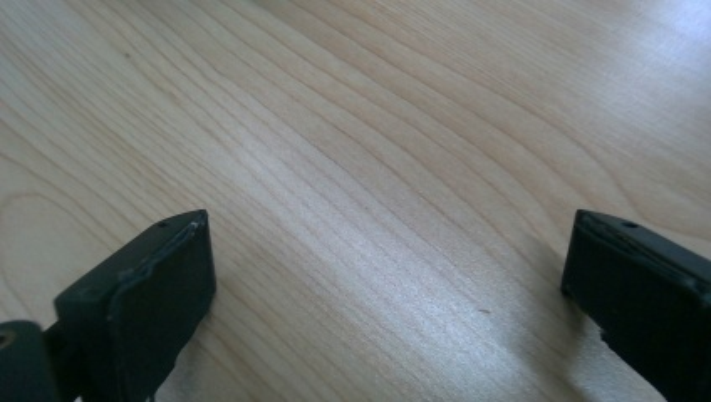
| the spot at (153, 238) depth estimate | 2.8 inches |
| distance from camera to the spot at (617, 79) | 5.1 inches |
| d(the spot at (383, 108), the spot at (32, 52)) | 5.5 inches |
| the spot at (379, 287) camera depth | 3.9 inches |
| lens-to-spot at (32, 52) distance | 5.6 inches |
| the spot at (195, 69) range from camera | 5.4 inches |
| the spot at (443, 124) depth value | 4.8 inches |
